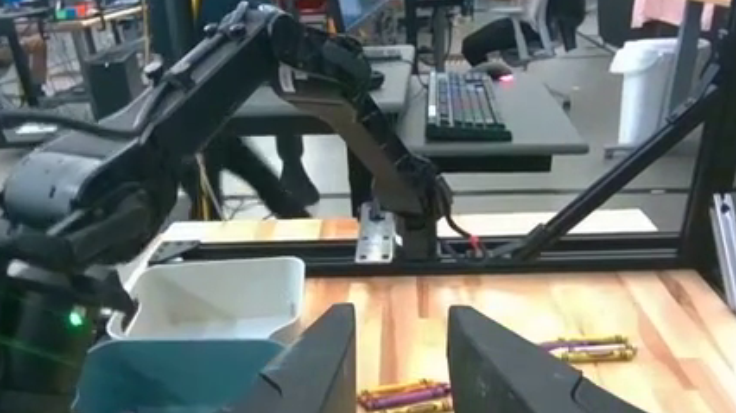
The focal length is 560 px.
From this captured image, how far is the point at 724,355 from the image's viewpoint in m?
0.581

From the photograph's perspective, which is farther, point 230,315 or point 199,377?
point 230,315

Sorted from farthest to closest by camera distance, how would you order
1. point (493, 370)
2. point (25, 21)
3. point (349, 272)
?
point (25, 21), point (349, 272), point (493, 370)

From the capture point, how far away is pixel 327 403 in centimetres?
6.6

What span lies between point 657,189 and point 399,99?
2212 mm

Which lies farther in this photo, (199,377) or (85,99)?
(85,99)

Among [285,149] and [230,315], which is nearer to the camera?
[230,315]

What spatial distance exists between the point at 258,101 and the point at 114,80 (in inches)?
142.36

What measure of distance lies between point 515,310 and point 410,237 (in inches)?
6.48

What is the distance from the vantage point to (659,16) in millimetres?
4227

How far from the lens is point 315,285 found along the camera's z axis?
2.438 ft

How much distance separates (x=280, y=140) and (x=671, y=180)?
6.711 ft

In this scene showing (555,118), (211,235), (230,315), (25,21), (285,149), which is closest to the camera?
(230,315)

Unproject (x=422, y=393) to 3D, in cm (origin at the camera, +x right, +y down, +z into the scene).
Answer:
(5.3, 18.4, 54.5)

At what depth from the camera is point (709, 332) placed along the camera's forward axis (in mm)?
618

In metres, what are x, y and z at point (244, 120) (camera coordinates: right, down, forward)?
(-0.235, -0.163, 1.062)

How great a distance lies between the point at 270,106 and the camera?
1.059m

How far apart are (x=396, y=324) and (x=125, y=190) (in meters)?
0.423

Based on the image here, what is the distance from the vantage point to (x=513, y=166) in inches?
40.22

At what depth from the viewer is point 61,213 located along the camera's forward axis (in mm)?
282

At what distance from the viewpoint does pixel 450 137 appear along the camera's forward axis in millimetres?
1041

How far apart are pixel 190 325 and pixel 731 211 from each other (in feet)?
2.192

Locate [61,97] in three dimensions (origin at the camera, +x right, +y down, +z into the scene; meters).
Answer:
(-2.535, -0.897, 4.565)
